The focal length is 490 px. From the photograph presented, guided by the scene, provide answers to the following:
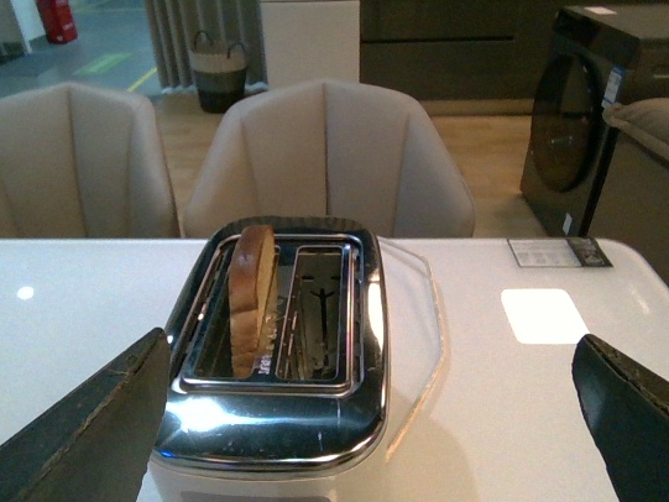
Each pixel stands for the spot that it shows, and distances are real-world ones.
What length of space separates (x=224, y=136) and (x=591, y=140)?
1.348 meters

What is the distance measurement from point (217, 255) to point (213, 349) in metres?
0.104

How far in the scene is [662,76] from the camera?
1.475 meters

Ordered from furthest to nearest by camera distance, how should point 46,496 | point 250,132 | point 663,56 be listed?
point 663,56 > point 250,132 > point 46,496

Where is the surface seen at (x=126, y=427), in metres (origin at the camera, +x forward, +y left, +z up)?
(0.082, 0.035, -0.029)

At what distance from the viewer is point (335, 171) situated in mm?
926

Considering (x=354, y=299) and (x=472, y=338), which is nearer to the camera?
(x=354, y=299)

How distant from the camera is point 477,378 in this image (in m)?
0.544

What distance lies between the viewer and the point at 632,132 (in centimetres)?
142.4

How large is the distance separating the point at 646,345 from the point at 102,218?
93.6cm

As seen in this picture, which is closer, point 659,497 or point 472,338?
point 659,497

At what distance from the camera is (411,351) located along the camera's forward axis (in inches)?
22.76

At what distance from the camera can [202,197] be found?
2.756 feet

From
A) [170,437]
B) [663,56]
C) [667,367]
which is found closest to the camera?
[170,437]

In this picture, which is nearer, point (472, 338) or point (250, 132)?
point (472, 338)

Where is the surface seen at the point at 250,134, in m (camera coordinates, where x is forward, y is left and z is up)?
(0.884, 0.152, 0.212)

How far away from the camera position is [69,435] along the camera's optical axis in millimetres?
69

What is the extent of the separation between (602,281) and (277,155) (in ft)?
1.867

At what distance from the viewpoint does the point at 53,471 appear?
0.212ft

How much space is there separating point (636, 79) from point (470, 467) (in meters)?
1.487

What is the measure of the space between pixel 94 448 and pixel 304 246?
1.164 ft

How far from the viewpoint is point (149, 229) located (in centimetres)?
90.0

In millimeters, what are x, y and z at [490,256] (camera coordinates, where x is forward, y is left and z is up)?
(734, -232, -8)
